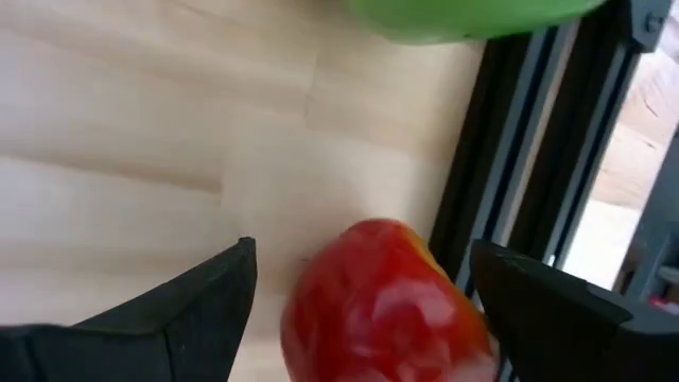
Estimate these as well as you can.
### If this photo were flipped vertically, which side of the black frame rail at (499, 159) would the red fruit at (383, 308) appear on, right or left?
left

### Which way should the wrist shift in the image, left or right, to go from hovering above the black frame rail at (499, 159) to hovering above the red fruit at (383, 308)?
left

